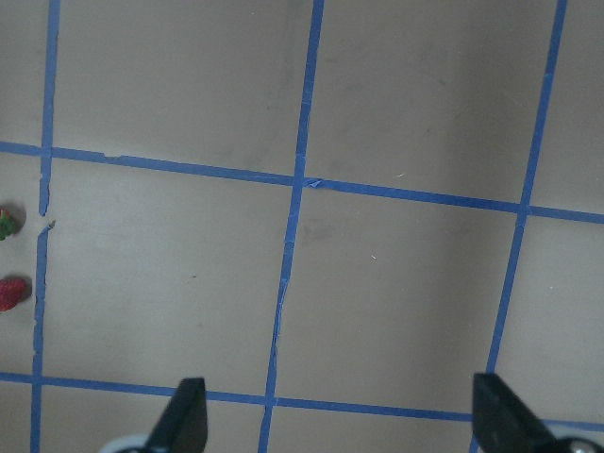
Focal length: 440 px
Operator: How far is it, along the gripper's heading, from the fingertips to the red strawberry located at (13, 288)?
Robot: Approx. 26cm.
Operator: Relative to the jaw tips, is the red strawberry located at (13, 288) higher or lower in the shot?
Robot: Higher.
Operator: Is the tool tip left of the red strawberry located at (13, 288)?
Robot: No.
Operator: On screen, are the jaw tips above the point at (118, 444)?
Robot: Yes.
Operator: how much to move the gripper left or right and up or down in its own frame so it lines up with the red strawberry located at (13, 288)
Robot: 30cm to the left, 3cm down.
